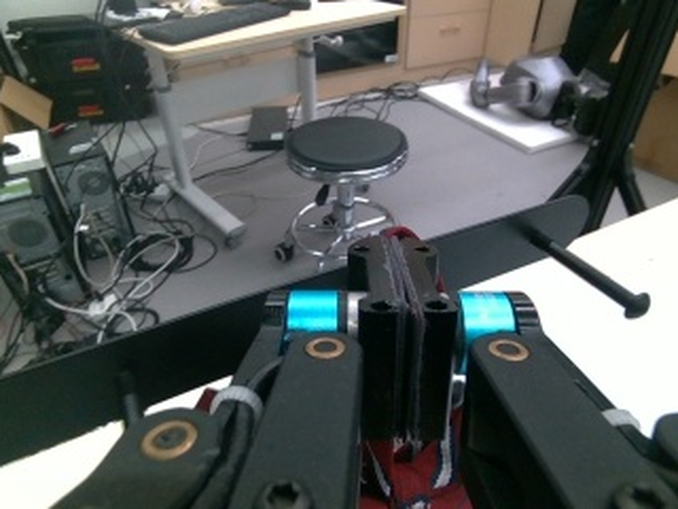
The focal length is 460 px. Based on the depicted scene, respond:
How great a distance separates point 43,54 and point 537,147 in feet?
7.753

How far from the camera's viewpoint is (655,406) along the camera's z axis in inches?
12.06

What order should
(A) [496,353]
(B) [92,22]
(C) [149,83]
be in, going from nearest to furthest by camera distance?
(A) [496,353] → (B) [92,22] → (C) [149,83]

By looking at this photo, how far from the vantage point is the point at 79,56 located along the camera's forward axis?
7.271 feet

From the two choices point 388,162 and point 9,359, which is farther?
point 9,359

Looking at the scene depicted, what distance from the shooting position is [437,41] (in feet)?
9.405

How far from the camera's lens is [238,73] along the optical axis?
172.4 cm

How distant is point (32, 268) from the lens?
1212 mm

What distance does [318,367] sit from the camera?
6.6cm

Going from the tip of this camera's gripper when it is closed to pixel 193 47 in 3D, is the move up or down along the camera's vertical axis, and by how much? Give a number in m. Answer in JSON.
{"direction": "up", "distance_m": 0.514}

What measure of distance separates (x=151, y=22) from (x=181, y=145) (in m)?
0.459

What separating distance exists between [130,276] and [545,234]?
1449mm

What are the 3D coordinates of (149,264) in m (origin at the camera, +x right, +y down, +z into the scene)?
(-0.604, 0.030, 1.463)

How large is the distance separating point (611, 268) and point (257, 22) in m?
1.225

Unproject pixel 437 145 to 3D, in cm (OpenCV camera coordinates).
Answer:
(48.1, -53.2, 223.0)

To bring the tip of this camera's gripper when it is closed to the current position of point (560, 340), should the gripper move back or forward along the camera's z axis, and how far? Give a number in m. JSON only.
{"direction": "forward", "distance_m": 0.241}

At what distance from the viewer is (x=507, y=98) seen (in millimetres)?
2371

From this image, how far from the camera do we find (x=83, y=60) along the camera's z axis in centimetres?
223.5

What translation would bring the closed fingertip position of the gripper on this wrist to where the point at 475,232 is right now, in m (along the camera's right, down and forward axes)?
(0.031, -0.013, 0.028)

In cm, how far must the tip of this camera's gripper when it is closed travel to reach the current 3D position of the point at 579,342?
30.3

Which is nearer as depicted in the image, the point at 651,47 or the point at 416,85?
the point at 651,47

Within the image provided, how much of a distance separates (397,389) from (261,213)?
66.47 inches

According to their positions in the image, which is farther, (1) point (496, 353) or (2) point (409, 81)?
(2) point (409, 81)

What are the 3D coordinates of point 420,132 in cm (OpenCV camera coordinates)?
(42.1, -62.8, 235.9)

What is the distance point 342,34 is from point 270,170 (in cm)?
111.1

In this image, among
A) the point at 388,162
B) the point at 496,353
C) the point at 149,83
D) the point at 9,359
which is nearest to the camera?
the point at 496,353

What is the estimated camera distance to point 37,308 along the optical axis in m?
1.260
